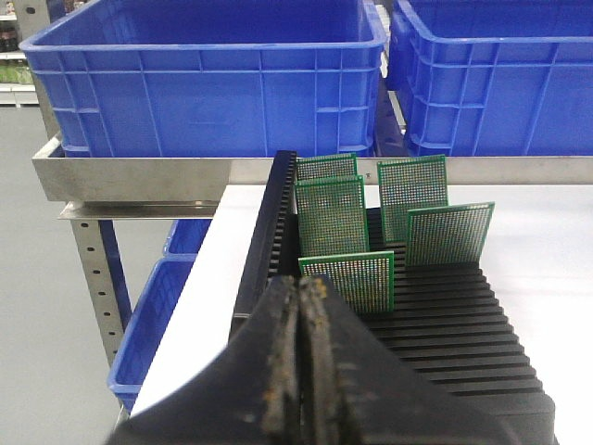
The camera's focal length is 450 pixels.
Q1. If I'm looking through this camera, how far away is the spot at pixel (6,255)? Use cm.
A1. About 184.1 cm.

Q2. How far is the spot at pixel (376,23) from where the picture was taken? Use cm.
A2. The camera is 56.7 cm from the spot at pixel (376,23).

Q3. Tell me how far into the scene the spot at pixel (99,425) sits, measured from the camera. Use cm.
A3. About 116.0 cm.

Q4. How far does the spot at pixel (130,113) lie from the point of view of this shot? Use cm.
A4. It's about 56.6 cm away.

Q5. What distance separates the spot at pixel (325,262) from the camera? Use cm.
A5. It's about 28.8 cm away.

